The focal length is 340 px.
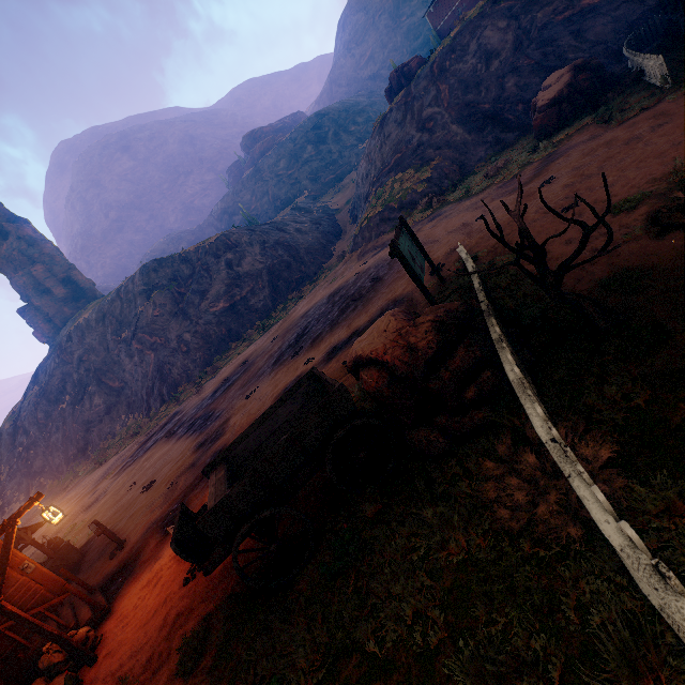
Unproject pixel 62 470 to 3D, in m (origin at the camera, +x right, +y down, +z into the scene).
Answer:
(-28.86, 13.19, 35.31)

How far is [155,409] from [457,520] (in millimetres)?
33042

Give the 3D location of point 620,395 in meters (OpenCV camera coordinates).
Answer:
(3.11, 0.59, 3.84)

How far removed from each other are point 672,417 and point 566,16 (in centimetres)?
2964

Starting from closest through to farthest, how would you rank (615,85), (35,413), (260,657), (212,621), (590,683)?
(590,683) → (260,657) → (212,621) → (615,85) → (35,413)

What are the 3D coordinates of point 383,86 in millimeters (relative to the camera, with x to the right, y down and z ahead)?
(7963, -49537, 66188)

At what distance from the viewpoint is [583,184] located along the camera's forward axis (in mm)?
9406

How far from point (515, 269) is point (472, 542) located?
645 cm

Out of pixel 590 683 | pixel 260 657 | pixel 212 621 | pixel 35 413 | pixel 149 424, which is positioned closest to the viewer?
pixel 590 683

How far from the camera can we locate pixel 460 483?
430 cm

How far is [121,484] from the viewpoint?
17656mm

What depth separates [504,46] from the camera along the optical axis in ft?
75.3

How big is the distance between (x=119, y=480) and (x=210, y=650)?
58.2 ft

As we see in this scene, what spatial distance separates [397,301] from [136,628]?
34.4 feet

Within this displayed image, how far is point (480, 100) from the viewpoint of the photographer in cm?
2358

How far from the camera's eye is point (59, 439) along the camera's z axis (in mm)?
37625

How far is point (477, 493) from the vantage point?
12.6 feet

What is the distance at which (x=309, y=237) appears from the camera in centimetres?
3762

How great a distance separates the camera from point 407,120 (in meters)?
28.4

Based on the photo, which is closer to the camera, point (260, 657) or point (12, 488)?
point (260, 657)

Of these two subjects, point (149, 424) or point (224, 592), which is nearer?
point (224, 592)

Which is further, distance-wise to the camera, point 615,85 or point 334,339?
point 615,85

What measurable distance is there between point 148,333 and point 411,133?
3117 cm
